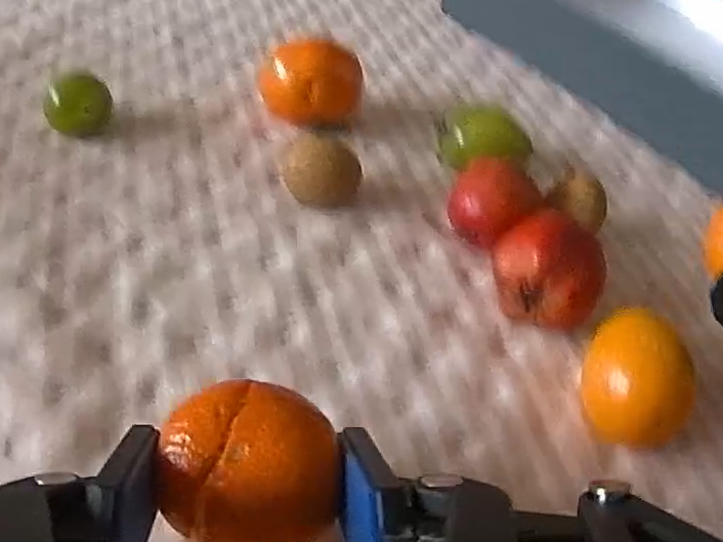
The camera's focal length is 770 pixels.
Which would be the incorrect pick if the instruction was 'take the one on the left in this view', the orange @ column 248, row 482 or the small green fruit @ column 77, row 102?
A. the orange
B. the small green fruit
A
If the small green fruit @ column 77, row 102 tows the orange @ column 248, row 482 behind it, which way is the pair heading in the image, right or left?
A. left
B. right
A
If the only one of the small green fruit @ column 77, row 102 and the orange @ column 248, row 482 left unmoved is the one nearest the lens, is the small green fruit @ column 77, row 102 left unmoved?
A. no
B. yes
A
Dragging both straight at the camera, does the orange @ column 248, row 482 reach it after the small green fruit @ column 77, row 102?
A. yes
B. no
B
